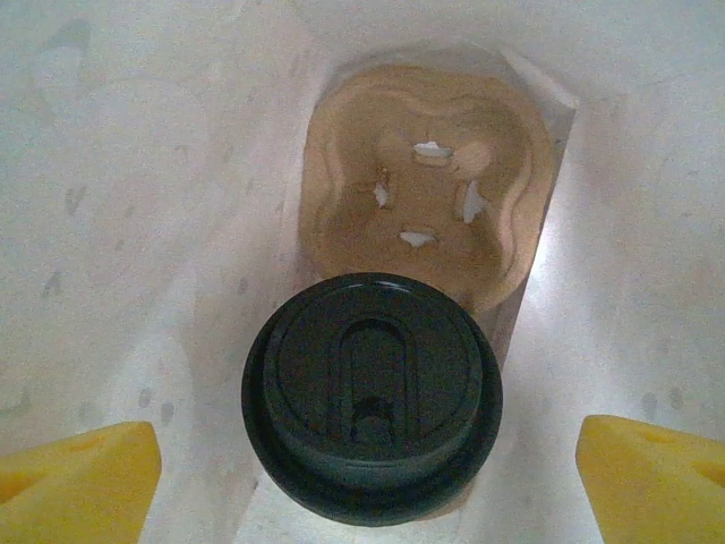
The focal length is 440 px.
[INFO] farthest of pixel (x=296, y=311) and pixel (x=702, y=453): Pixel (x=296, y=311).
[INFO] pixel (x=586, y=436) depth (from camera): 9 cm.
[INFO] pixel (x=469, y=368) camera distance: 14 cm.
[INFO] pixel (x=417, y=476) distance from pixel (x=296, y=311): 6 cm.
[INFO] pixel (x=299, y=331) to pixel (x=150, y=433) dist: 6 cm.
